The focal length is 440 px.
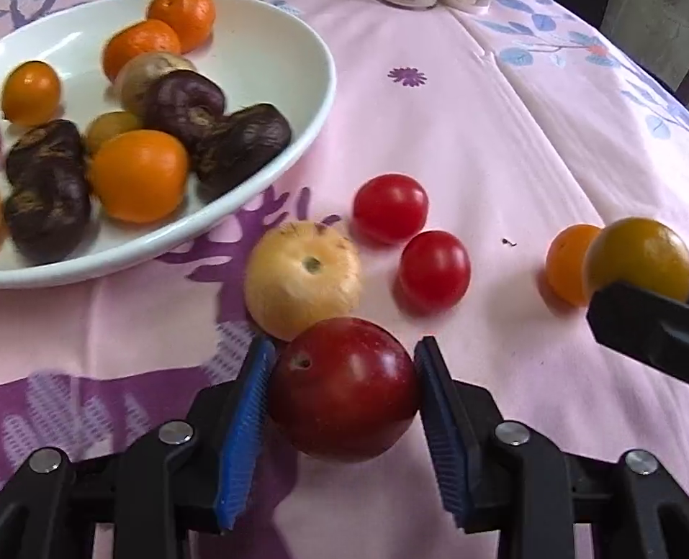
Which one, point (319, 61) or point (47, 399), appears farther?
point (319, 61)

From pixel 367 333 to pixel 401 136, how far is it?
15.4 centimetres

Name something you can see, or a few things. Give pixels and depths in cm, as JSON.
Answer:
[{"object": "white plate", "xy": [270, 55], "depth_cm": 23.6}, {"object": "pale yellow speckled fruit", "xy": [302, 278], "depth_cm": 13.7}, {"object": "round bench", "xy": [529, 142], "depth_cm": 24.6}, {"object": "red plum", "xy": [345, 390], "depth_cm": 10.3}]

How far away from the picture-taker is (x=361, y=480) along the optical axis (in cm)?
13.3

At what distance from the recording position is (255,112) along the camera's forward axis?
16.1 cm

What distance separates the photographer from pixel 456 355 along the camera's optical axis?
0.162 meters

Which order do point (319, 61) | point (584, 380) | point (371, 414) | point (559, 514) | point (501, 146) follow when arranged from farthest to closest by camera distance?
1. point (501, 146)
2. point (319, 61)
3. point (584, 380)
4. point (371, 414)
5. point (559, 514)

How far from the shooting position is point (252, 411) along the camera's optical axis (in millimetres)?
98

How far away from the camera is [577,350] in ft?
0.556

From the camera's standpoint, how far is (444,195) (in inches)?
8.24

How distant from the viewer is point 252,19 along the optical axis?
0.247 m

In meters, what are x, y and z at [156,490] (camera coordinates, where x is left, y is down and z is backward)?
(0.031, 0.036, -0.064)

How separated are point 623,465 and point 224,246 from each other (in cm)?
15.5

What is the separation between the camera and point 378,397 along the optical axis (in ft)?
0.342

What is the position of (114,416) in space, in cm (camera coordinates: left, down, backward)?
(7.8, 4.8, -13.1)

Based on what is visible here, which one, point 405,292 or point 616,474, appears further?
point 405,292

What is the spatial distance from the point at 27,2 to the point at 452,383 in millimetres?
513

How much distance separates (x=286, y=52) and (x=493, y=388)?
207 mm
